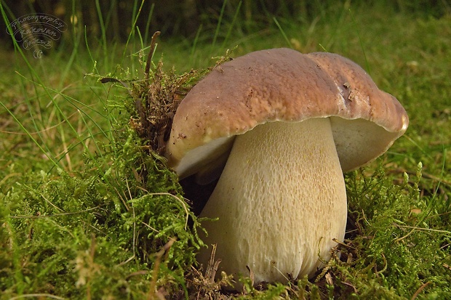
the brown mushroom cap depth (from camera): 0.24 metres
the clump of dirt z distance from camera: 0.29 metres
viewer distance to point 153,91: 0.29 metres
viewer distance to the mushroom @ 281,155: 0.28 metres
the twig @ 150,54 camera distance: 0.28 metres
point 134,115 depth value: 0.30 metres
